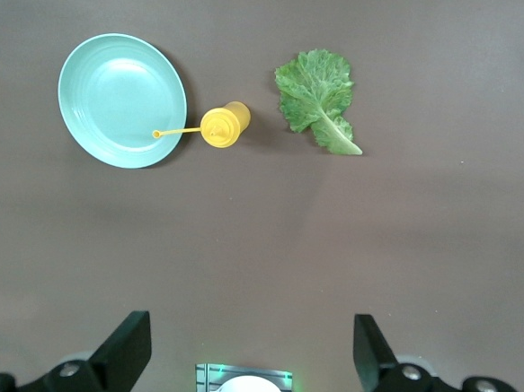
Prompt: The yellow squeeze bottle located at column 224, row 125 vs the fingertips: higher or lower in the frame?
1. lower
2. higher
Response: 2.

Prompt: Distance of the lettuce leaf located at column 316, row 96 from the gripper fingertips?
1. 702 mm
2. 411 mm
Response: 2.

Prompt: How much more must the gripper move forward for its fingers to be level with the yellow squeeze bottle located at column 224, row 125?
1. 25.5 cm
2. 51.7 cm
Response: 1.

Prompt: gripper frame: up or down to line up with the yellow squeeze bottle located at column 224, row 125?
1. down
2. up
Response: 2.

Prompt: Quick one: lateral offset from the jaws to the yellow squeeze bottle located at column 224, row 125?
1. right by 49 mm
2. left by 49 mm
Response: 2.

